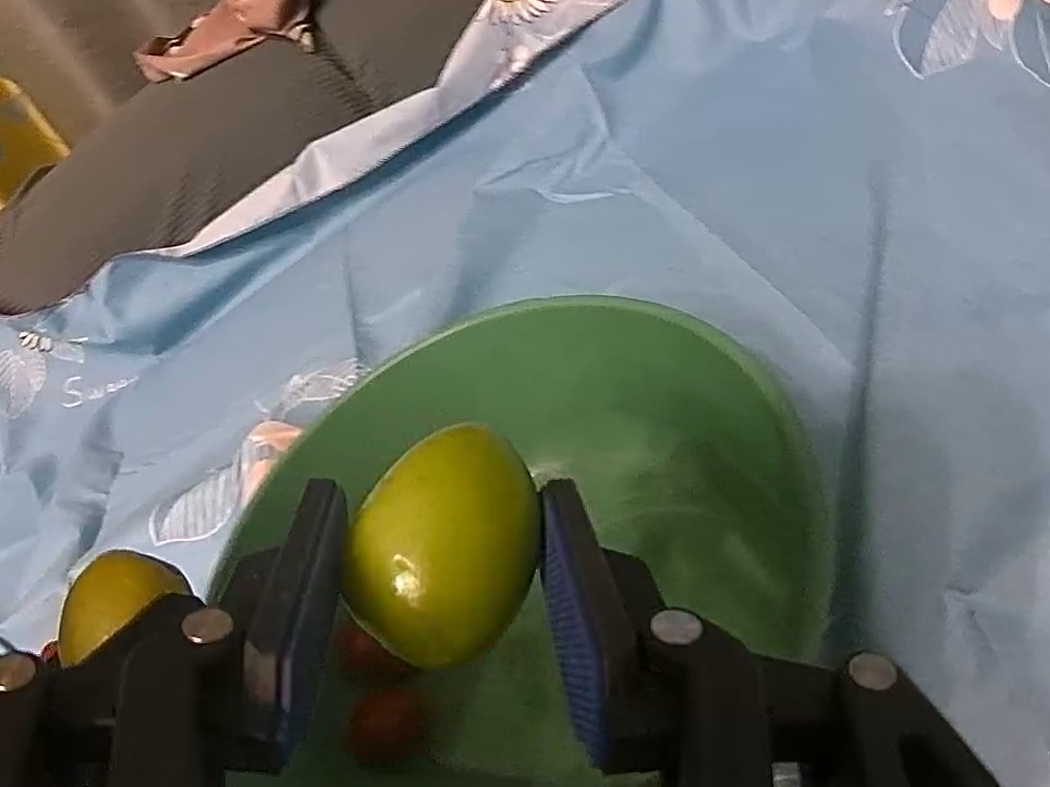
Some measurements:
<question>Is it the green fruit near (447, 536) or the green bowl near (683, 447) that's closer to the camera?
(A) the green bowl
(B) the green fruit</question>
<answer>(B)</answer>
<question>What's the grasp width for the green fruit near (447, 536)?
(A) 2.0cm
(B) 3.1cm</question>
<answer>(B)</answer>
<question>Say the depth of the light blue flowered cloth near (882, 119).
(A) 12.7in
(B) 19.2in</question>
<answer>(A)</answer>
